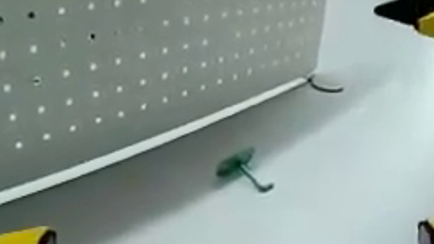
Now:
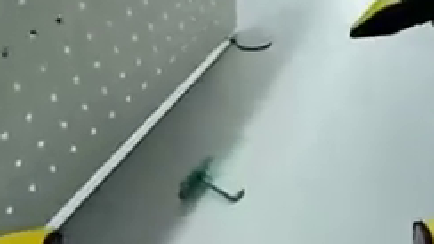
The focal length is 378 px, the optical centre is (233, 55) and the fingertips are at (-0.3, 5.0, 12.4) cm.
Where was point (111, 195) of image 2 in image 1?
[153, 159]
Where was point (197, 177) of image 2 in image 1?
[237, 162]
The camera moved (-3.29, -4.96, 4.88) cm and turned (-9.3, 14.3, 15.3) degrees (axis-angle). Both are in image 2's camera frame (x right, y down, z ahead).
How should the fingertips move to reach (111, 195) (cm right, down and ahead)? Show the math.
Match in image 1: (153, 159)
Lens distortion: too large to triangulate
Depth by eye ~ 30.1 cm
Right of the camera ~ -10.7 cm
Down from the camera ~ 12.1 cm
From the fingertips = (right, down, depth) - fingertips = (-10.7, 12.1, 30.1) - (-0.3, 5.0, 12.4) = (-10.4, 7.1, 17.7) cm
Would the fingertips close on that exact spot? no
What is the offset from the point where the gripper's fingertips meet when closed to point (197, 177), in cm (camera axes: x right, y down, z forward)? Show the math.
Match in image 1: (237, 162)
Lens distortion: small
Without the rotation = (237, 162) rotated by (9.3, -14.3, -15.3) degrees = (163, 108)
Disparity in y = 108 - 177 = -69 px
Pixels from centre = 108 - 55 = 53 px
Depth = (focal length * move down - pixels from centre * move ahead) / disparity = (378 * (-4.96) - 53 * 4.88) / (-69) = (-1874.88 - 258.64) / (-69) = -2133.52 / (-69) = 30.9 cm
Right of the camera ~ -3.0 cm
Down from the camera ~ 10.3 cm
From the fingertips = (right, down, depth) - fingertips = (-3.0, 10.3, 30.9) - (-0.3, 5.0, 12.4) = (-2.7, 5.3, 18.5) cm
Would the fingertips close on that exact spot? no
